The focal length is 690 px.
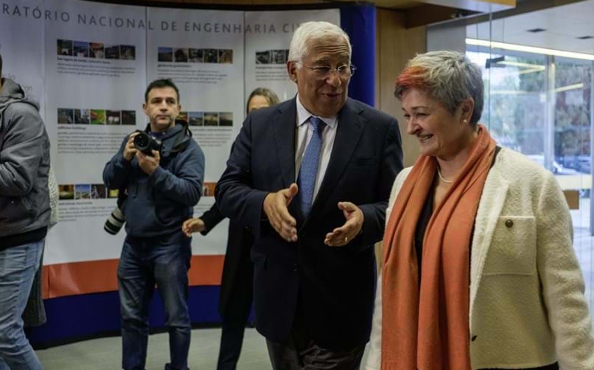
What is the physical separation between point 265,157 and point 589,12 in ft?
12.1

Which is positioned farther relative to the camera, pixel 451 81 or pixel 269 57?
pixel 269 57

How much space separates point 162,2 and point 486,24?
2.96 m

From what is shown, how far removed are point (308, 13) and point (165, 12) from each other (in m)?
1.01

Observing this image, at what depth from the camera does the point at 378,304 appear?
6.26 feet

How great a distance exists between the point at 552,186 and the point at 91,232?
366 centimetres

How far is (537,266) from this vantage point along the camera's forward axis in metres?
1.63

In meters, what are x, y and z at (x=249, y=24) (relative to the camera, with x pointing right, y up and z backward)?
(-0.34, 1.17, -4.99)

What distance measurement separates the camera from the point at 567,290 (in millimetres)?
1596

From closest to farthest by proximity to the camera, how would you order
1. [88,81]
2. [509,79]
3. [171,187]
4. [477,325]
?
1. [477,325]
2. [171,187]
3. [88,81]
4. [509,79]

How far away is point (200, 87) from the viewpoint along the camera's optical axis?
4952mm

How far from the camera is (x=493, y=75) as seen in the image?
19.1 ft

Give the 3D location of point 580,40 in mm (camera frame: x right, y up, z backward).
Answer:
(2071, 1056, -5079)

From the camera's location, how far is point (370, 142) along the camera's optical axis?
2.15m

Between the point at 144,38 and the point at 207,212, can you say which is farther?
the point at 144,38

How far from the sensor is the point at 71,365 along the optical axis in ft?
14.1

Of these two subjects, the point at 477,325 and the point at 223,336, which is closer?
the point at 477,325

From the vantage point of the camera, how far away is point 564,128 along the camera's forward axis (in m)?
5.58

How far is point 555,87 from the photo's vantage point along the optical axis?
563 cm

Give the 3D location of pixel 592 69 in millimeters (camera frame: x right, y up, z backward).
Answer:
(2153, 840, -5055)

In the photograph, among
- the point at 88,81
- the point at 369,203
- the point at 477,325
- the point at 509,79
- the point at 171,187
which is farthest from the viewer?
the point at 509,79

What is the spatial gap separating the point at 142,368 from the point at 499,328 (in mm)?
2546

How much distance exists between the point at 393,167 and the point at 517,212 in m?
0.62
